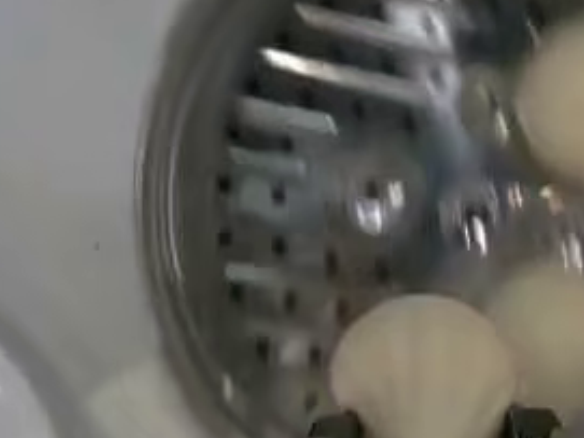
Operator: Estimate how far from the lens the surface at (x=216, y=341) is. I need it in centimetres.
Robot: 32.3cm.
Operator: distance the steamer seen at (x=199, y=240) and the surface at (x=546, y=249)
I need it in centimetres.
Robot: 16.6cm.
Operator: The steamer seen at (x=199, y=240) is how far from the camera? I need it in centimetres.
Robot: 32.5cm.
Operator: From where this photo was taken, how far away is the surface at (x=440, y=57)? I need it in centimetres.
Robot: 33.5cm.
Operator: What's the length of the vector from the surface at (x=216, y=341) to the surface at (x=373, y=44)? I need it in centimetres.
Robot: 15.4cm.
